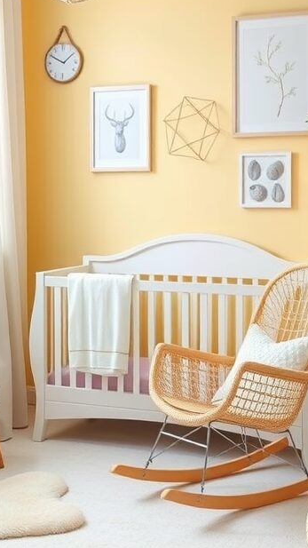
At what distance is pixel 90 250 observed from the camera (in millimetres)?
4457

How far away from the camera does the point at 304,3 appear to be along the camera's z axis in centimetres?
388

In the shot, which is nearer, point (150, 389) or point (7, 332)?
point (150, 389)

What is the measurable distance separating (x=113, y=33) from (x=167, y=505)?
2.45 m

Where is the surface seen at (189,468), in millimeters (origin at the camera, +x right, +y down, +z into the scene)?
(147, 803, 3443)

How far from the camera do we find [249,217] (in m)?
4.07

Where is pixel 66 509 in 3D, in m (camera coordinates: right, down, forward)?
(-0.31, 0.83, 2.95)

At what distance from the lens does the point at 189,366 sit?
136 inches

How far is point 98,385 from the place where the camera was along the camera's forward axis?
12.7 feet

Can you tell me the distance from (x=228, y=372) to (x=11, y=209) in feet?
4.59

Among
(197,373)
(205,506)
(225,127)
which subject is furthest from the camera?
(225,127)

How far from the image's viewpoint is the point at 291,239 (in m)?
3.99

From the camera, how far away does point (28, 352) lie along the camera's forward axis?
4.59 metres

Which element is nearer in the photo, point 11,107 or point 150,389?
point 150,389

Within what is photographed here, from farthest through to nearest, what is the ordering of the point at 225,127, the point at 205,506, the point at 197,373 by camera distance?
the point at 225,127 > the point at 197,373 > the point at 205,506

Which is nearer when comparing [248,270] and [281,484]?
[281,484]

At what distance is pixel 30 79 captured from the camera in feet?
14.9

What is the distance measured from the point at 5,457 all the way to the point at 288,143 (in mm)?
1948

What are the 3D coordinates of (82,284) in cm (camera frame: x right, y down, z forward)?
(-33, 5, 383)

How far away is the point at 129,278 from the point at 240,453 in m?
0.93

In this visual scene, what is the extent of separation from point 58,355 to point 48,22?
1793mm

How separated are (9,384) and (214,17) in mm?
2044

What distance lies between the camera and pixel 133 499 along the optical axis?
3.12 metres
